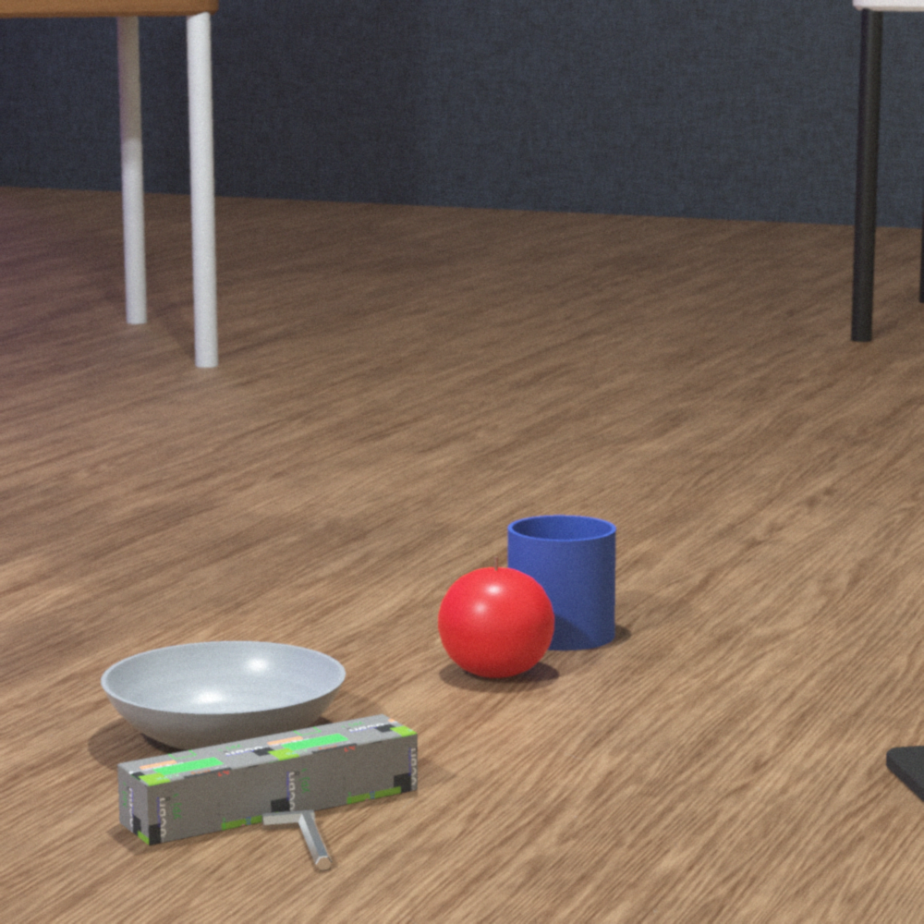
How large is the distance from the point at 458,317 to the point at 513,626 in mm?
1730

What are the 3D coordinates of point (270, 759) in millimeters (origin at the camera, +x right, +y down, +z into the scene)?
(-114, 176, 1410)

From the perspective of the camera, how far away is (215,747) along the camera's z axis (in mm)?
1430

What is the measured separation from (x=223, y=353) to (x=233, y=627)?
127.4 cm

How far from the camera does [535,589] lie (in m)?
1.677

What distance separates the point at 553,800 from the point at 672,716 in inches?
7.23

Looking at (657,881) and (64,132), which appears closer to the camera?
(657,881)

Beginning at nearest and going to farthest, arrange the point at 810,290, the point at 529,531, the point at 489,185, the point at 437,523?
1. the point at 529,531
2. the point at 437,523
3. the point at 810,290
4. the point at 489,185

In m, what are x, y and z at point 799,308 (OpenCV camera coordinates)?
(0.488, -0.222, 3.435)

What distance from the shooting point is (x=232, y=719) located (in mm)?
1485

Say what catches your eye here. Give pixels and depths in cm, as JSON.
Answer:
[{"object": "box", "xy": [266, 778], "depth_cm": 140.8}, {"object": "hex key", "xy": [308, 832], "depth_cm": 137.6}]

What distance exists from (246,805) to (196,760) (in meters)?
0.040

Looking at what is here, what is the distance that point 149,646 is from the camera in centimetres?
177.1

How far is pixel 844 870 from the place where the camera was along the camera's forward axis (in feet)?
4.386

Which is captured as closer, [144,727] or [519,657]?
[144,727]

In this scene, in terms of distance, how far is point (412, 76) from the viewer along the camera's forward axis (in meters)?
4.774

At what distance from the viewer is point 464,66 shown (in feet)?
15.498

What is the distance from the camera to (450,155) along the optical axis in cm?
477.3
